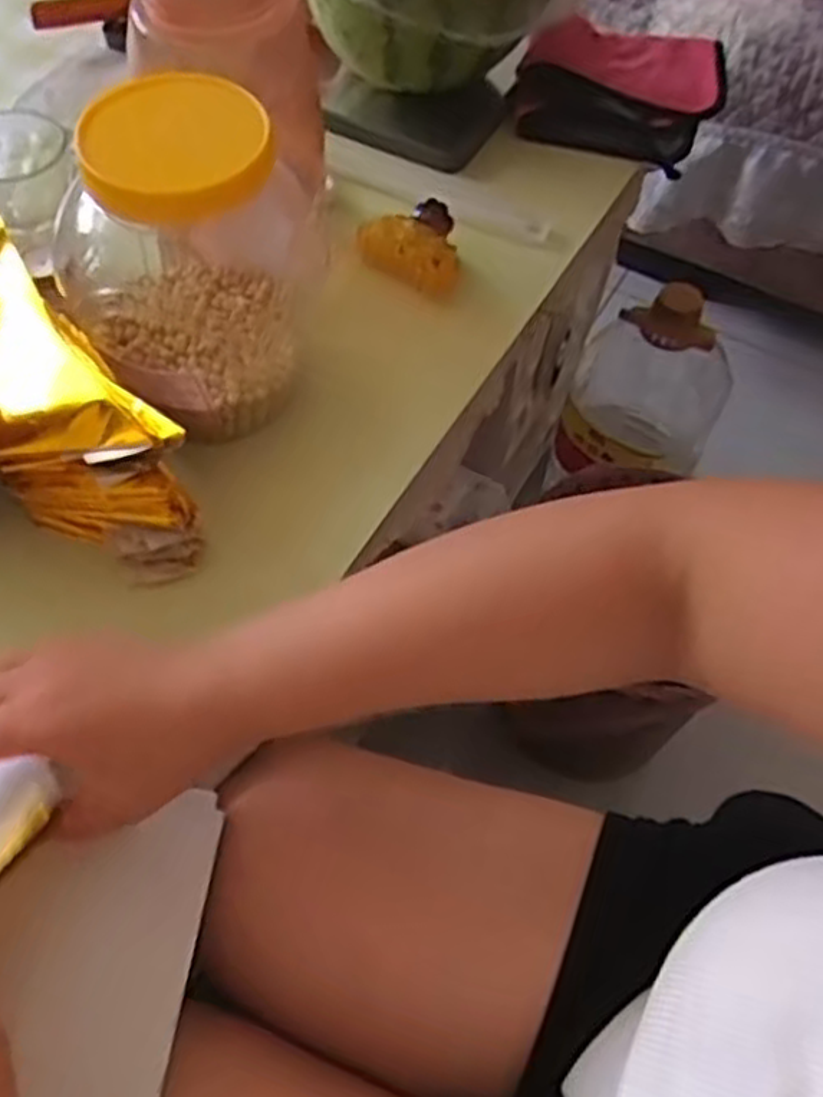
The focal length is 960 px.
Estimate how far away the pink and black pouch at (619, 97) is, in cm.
78.5
